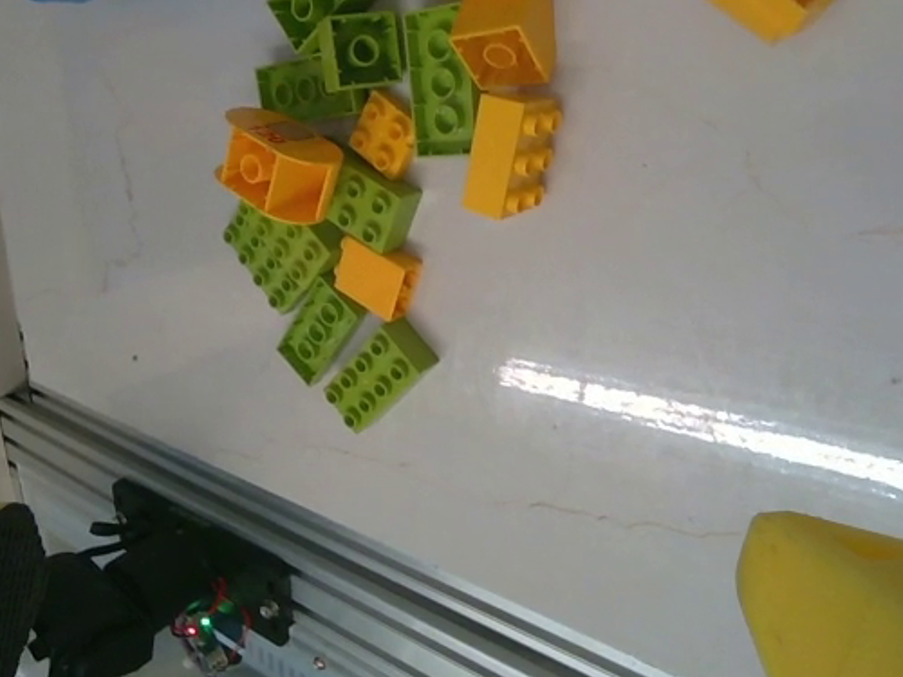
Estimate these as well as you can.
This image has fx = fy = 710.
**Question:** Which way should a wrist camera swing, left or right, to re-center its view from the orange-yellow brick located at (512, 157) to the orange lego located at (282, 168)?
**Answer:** Left

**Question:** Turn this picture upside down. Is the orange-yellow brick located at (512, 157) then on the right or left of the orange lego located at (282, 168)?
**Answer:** Left

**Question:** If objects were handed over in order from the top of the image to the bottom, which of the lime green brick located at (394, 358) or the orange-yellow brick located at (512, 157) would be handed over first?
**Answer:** The orange-yellow brick

